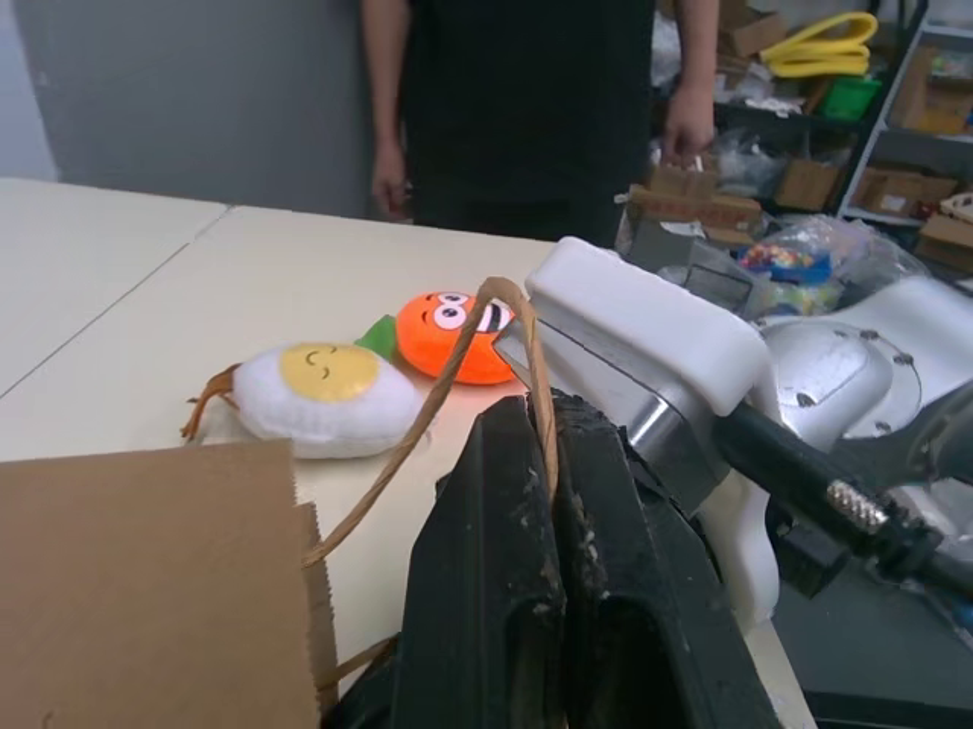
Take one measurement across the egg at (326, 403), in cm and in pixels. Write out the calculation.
Actual span ≈ 5.7 cm
Opposite edges: (326, 343), (326, 457)
Span in the image = 457 - 343 = 114 px
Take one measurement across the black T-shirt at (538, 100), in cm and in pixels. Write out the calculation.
Actual span ≈ 36.2 cm
Opposite edges: (402, 100), (648, 100)
Span in the image = 648 - 402 = 246 px
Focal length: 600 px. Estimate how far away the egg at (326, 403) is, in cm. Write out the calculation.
Distance = focal length × actual span / span in the image = 600 × 5.7 / 114 = 30.0 cm
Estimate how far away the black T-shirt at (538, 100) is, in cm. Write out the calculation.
Distance = focal length × actual span / span in the image = 600 × 36.2 / 246 = 88.3 cm
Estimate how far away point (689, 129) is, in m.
0.884
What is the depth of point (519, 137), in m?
0.863
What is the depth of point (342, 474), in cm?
30.2
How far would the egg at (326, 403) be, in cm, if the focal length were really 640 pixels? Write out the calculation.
Distance = focal length × actual span / span in the image = 640 × 5.7 / 114 = 32.0 cm
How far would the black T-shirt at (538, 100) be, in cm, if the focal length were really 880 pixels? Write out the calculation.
Distance = focal length × actual span / span in the image = 880 × 36.2 / 246 = 129.5 cm
